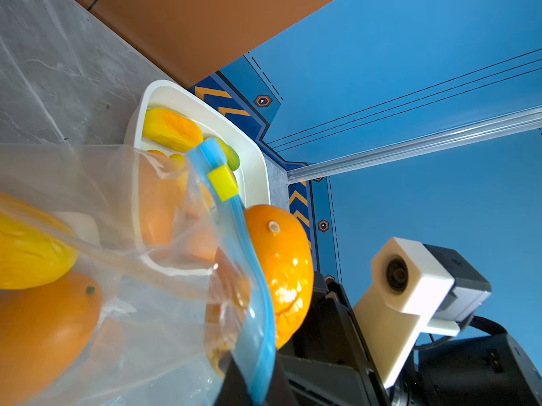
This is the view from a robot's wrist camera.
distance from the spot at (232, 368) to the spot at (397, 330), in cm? 11.6 centimeters.
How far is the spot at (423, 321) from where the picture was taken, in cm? 13.1 centimeters.
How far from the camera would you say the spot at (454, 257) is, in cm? 13.5 centimeters.
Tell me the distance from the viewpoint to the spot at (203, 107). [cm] 42.1 centimeters.
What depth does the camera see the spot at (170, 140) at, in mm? 377 millimeters.
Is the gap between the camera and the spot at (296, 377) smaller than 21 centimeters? Yes.
